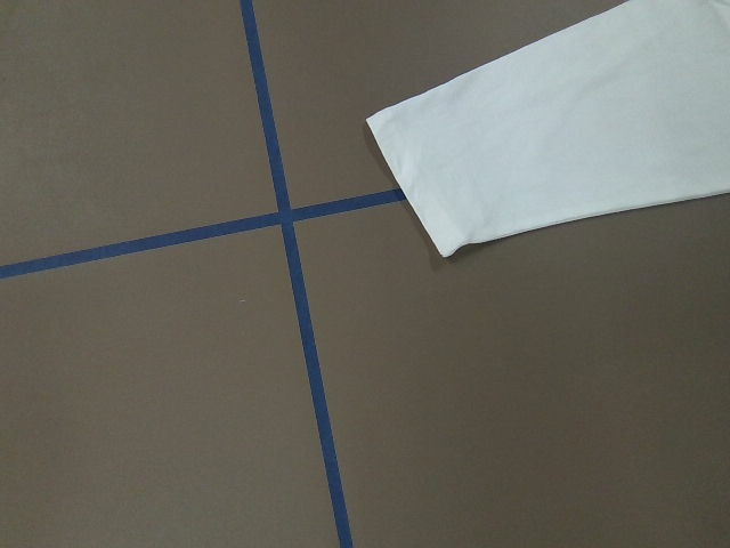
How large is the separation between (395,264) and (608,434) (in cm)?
20.9

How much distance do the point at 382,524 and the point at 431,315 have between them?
6.44 inches

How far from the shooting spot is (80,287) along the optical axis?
0.422m

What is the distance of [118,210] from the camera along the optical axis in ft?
1.399

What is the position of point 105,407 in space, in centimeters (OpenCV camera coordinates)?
(-20.4, 10.2, 41.5)

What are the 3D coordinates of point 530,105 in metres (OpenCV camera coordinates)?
(0.133, -0.138, 0.426)

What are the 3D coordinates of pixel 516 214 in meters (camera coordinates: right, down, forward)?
(0.119, -0.050, 0.419)

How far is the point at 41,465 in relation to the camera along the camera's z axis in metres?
0.412

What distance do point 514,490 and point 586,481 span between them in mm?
55

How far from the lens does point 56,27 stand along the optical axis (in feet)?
1.438

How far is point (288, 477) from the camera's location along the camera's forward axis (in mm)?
409

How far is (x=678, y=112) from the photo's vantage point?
42.4 cm

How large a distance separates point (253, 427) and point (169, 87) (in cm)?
28.2

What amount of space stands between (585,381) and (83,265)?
406 millimetres

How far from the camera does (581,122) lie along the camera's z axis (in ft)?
1.393

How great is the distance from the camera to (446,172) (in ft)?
1.386

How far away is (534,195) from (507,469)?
0.214 m

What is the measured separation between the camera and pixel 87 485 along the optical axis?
0.411m
